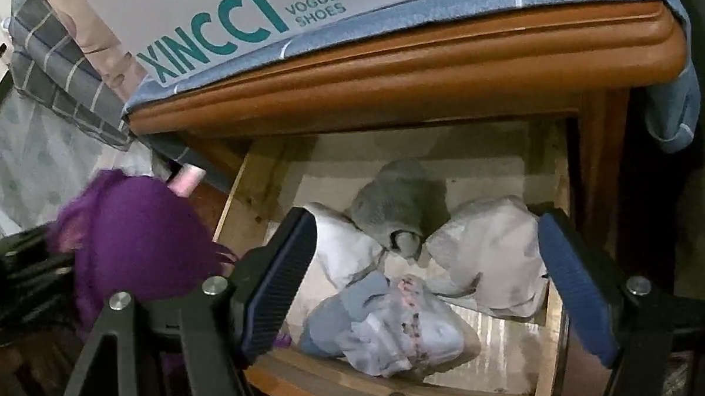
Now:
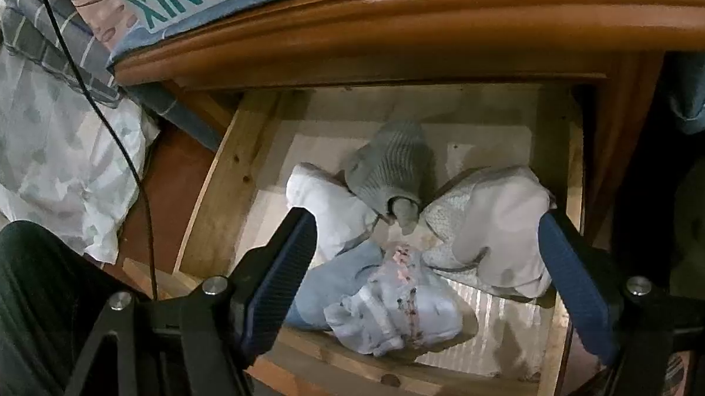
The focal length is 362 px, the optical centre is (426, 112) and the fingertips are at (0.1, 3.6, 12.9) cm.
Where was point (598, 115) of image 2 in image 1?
[581, 142]
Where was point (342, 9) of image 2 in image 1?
[331, 70]
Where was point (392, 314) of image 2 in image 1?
[398, 338]
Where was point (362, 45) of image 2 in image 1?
[352, 100]
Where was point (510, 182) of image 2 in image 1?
[500, 211]
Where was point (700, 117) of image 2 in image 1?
[678, 137]
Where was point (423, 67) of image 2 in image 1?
[407, 115]
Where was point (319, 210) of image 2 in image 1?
[328, 245]
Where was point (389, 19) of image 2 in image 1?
[372, 78]
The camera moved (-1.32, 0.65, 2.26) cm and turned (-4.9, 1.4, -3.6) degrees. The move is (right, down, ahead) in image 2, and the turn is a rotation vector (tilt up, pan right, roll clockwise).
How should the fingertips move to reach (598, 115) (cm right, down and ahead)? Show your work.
Match in image 1: (581, 142)
Lens distortion: too large to triangulate
Estimated depth ≈ 23.1 cm
Right of the camera ≈ 12.0 cm
Down from the camera ≈ 0.2 cm
From the fingertips = (right, down, depth) − fingertips = (12.0, 0.2, 23.1) − (0.1, 3.6, 12.9) = (11.9, -3.4, 10.2) cm
Between the fingers? no
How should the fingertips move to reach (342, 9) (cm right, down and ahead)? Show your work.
Match in image 1: (331, 70)
Lens distortion: too large to triangulate
Estimated depth ≈ 14.8 cm
Right of the camera ≈ -3.6 cm
Down from the camera ≈ -4.4 cm
From the fingertips = (right, down, depth) − fingertips = (-3.6, -4.4, 14.8) − (0.1, 3.6, 12.9) = (-3.7, -8.0, 1.9) cm
Between the fingers? no
